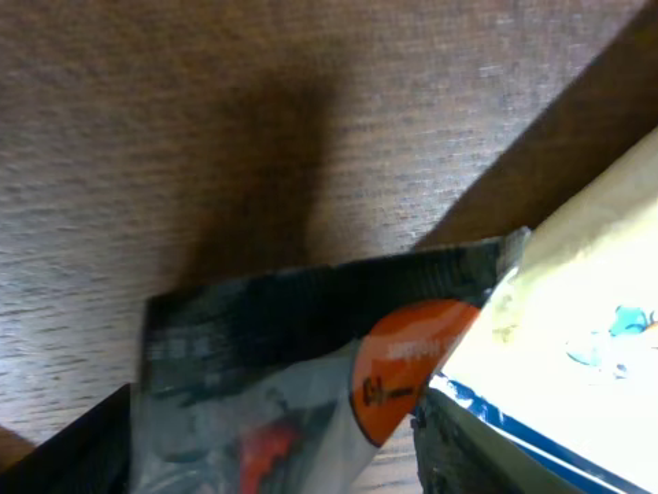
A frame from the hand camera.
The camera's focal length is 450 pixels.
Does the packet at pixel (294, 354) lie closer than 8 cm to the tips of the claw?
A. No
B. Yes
B. Yes
